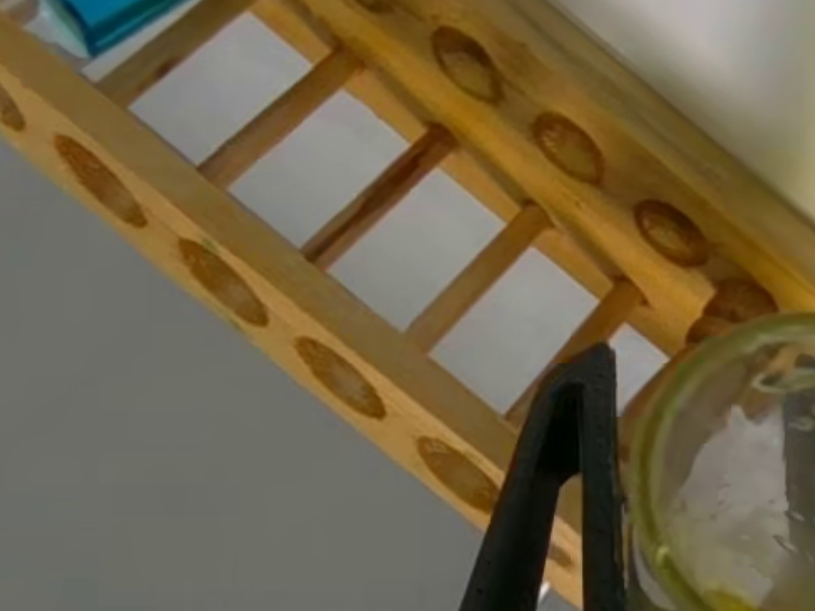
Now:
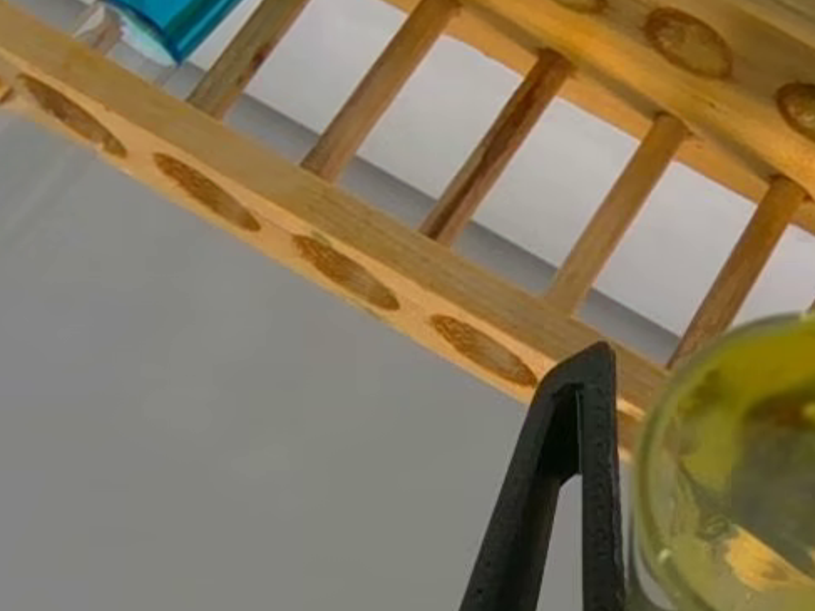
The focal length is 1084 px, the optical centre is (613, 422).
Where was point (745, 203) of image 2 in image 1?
[588, 296]
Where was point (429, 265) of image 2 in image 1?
[307, 288]
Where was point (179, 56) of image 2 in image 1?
[95, 51]
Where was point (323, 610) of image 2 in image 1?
out of view
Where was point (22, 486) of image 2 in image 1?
out of view
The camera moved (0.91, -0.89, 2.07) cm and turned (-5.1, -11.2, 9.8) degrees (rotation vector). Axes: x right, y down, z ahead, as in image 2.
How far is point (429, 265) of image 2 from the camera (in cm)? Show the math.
In image 1: (307, 288)
Lens distortion: small
Corrected for the turn = (307, 288) rotated by (5.1, 11.2, -9.8) degrees = (497, 231)
Parallax in x = 497 - 429 = 68 px
Pixels from centre = 497 - 613 = -116 px
Depth = (focal length * move right - pixels from centre * move ahead) / parallax = (1084 * 0.91 - (-116) * 2.07) / 68 = (986.44 - (-240.12)) / 68 = 1226.56 / 68 = 18.0 cm
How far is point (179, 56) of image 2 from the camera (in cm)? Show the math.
In image 1: (95, 51)
Lens distortion: small
Corrected for the turn = (95, 51) rotated by (5.1, 11.2, -9.8) degrees = (264, 46)
Parallax in x = 264 - 179 = 85 px
Pixels from centre = 264 - 613 = -349 px
Depth = (focal length * move right - pixels from centre * move ahead) / parallax = (1084 * 0.91 - (-349) * 2.07) / 85 = (986.44 - (-722.43)) / 85 = 1708.87 / 85 = 20.1 cm
